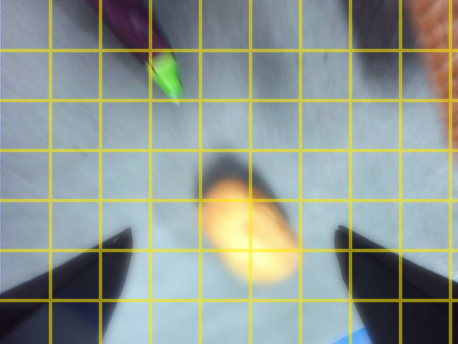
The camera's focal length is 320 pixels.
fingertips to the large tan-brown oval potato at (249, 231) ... 10.3 centimetres.
